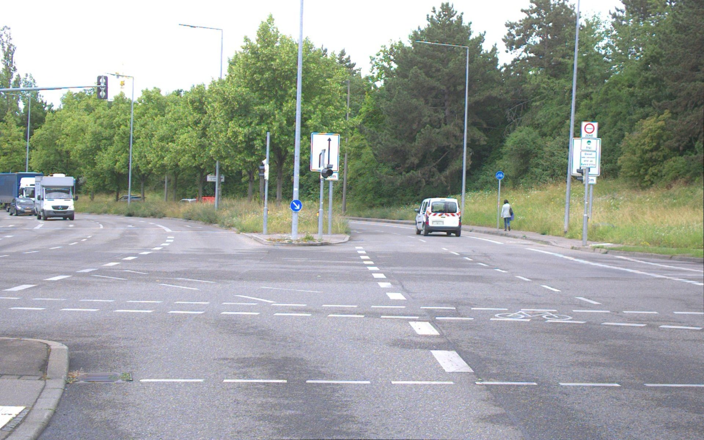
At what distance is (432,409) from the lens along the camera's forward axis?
9199mm

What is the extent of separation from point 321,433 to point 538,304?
1100cm

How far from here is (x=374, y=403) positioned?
30.6 feet

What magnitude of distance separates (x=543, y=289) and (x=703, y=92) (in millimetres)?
50051

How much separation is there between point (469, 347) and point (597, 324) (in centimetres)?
326

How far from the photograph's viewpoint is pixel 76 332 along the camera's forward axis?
537 inches

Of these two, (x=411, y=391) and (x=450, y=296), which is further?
(x=450, y=296)

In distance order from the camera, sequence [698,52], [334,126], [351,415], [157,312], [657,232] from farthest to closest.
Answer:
[698,52] > [334,126] > [657,232] > [157,312] > [351,415]

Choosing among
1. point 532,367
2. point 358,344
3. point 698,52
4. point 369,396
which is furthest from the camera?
point 698,52

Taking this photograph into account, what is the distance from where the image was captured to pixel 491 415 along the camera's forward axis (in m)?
8.81

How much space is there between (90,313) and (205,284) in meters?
6.19

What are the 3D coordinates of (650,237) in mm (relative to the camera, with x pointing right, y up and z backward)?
(10471, -738, -43694)

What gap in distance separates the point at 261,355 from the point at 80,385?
2.23 meters

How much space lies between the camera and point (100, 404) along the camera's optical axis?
9.20 metres

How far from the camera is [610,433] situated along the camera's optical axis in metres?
8.26

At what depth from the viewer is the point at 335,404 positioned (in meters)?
9.30

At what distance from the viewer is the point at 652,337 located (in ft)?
46.5

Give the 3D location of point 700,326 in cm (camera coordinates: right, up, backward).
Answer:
(434, -137, -1553)

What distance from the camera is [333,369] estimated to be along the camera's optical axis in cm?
1111

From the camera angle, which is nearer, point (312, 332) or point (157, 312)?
point (312, 332)

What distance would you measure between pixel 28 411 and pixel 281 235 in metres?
37.7

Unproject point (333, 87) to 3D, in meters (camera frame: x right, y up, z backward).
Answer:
(-0.78, 6.36, -62.59)

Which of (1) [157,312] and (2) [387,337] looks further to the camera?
(1) [157,312]
